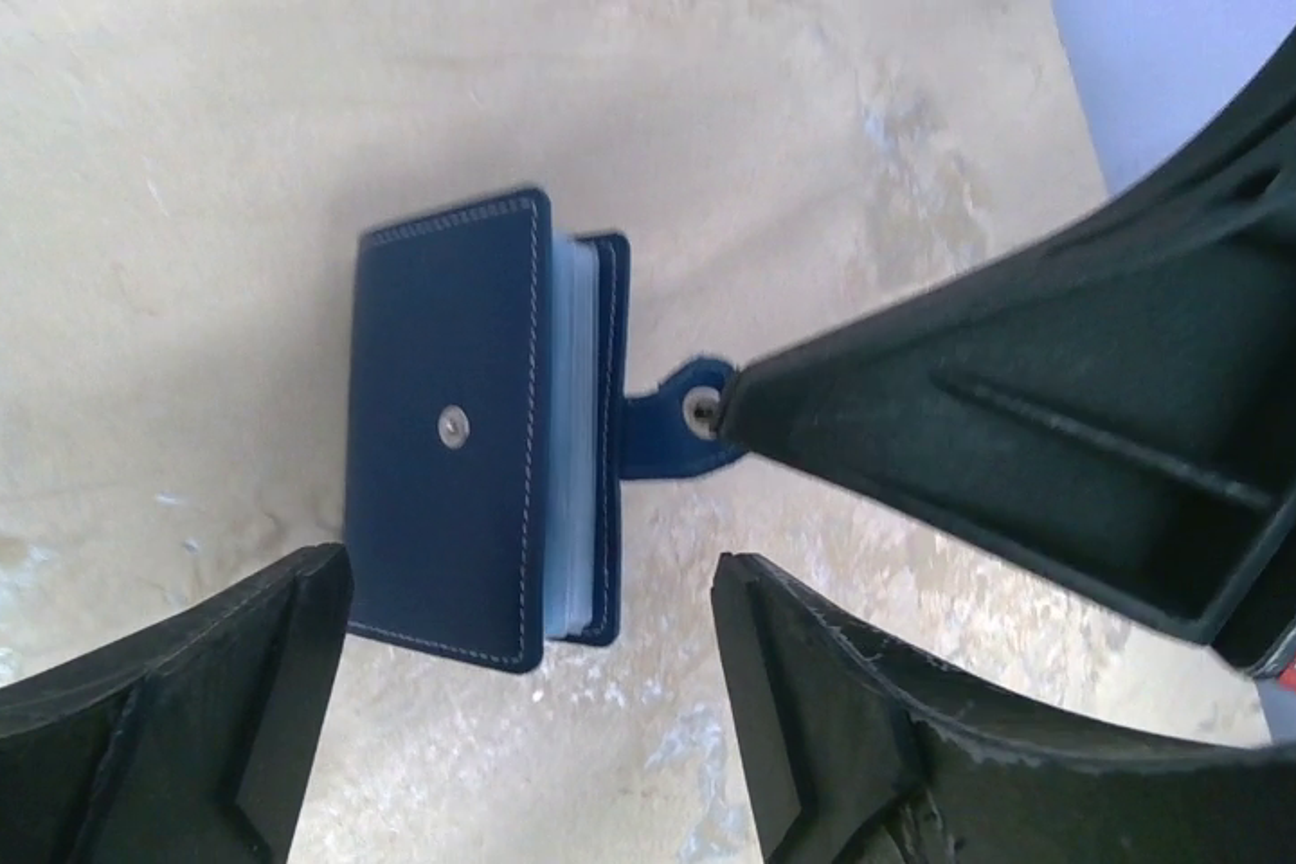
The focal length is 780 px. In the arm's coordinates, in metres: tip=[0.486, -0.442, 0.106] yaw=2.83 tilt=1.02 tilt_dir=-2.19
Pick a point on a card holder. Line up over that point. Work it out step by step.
Card holder: pixel (456, 427)
Where the gripper would land: (507, 560)
Error right in the picture ≈ -0.006 m
Error up in the picture ≈ 0.029 m
Picture right, in the arm's axes = (cos(yaw), sin(yaw)) = (cos(2.83), sin(2.83)) = (-0.952, 0.307)
Picture up, in the arm's axes = (-sin(yaw), cos(yaw)) = (-0.307, -0.952)
Move = error right × picture right + error up × picture up = -0.006 × (-0.952, 0.307) + 0.029 × (-0.307, -0.952) = (-0.003, -0.029) m
Target = tip + move = (0.486, -0.442) + (-0.003, -0.029) = (0.483, -0.471) m
Length of the move = √((-0.003)² + (-0.029)²) = 0.029 m
Lined up to begin with (within 0.02 m)? 0.029 ≥ 0.02, so no
